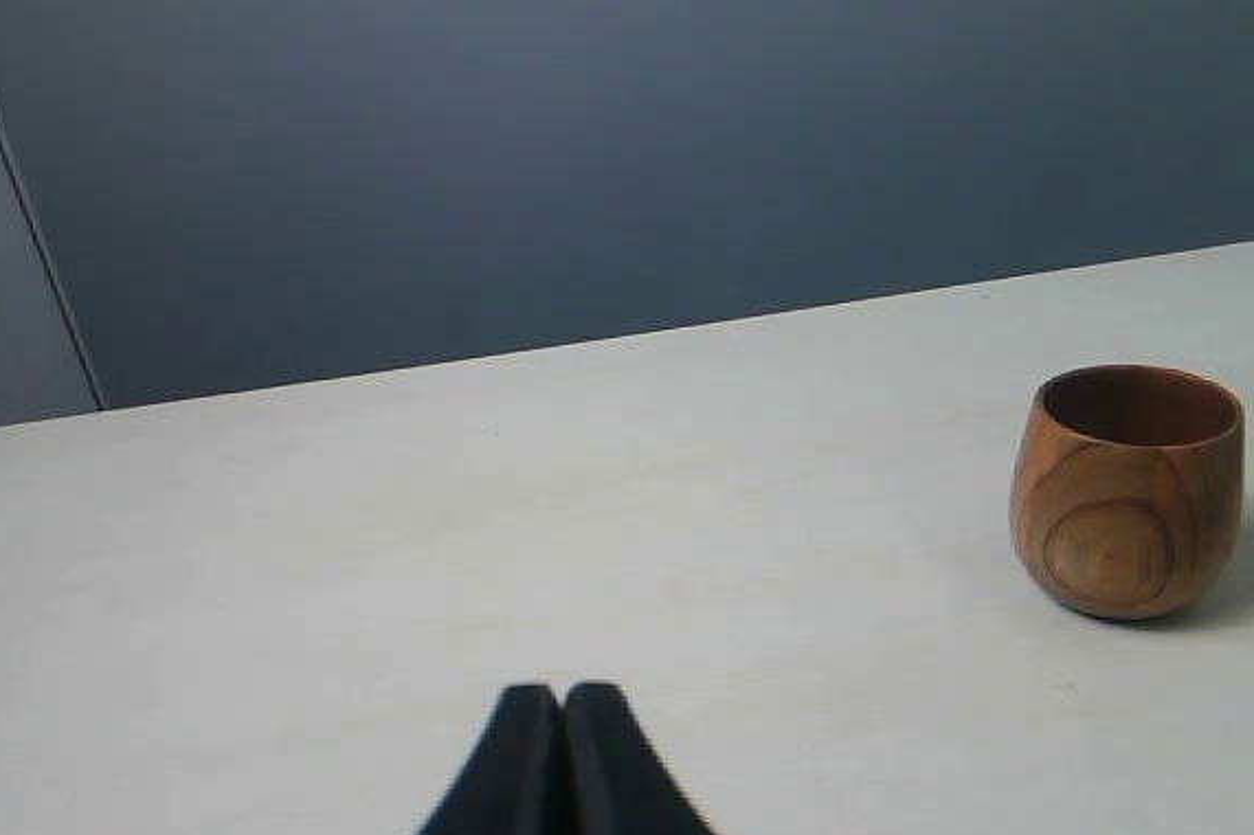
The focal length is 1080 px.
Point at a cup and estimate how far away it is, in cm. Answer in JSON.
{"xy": [1129, 471], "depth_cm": 36.2}
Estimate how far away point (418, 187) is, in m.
0.87
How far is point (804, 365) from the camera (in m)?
0.62
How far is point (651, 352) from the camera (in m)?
0.66
